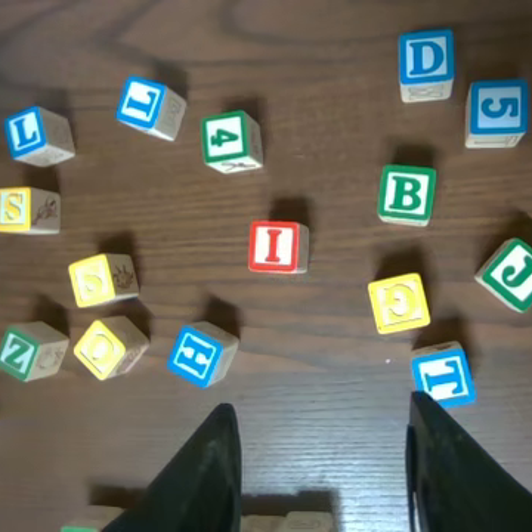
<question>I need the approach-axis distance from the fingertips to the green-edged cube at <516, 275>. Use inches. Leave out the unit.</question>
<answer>6.4</answer>
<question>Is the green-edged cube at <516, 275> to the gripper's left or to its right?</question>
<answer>right</answer>
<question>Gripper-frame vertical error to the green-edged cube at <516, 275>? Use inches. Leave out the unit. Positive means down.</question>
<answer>1.7</answer>
